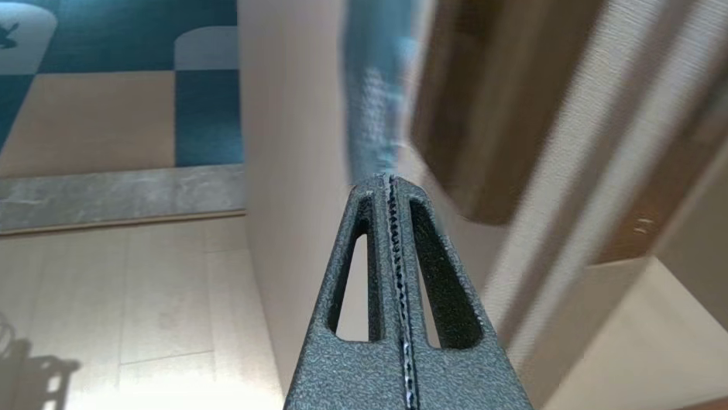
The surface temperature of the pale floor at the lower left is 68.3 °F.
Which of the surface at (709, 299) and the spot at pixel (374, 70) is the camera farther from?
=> surface at (709, 299)
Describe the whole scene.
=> A dark grey gripper with slotted, tapering fingers points into an indoor space beside a pale vertical surface. On the left are light wood-look flooring and a teal and beige checkered area beyond a grey strip. On the right are blurry dark brown pieces against a pale surface, with a blurry blue-grey item just beyond the fingertips.
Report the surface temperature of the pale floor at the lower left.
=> 68.3 °F
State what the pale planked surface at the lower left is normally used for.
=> It looks like a floor, which is normally used for walking and standing on.
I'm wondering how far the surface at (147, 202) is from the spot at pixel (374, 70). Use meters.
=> 1.382
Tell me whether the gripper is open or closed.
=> The gripper is closed, with its two fingers pressed together.
